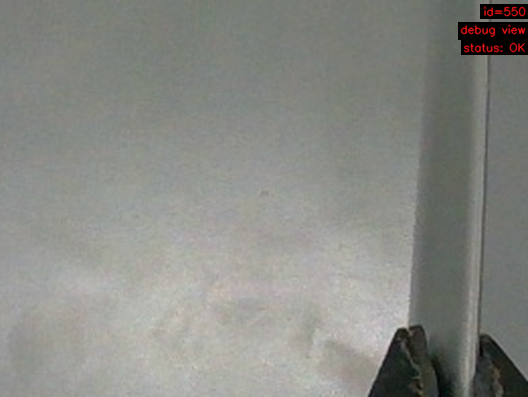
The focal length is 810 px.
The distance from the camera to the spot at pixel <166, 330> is 115 mm.
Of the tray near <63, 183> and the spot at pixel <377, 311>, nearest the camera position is the spot at pixel <377, 311>.
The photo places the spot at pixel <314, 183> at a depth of 117 mm.
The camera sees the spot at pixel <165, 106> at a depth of 129 mm.
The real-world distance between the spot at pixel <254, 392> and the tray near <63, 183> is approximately 44 mm.
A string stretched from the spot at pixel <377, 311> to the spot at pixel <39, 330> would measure 49 mm.
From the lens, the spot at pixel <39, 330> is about 120 mm away.
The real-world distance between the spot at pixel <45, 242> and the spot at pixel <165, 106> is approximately 27 mm.
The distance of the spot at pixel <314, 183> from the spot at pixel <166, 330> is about 29 mm.
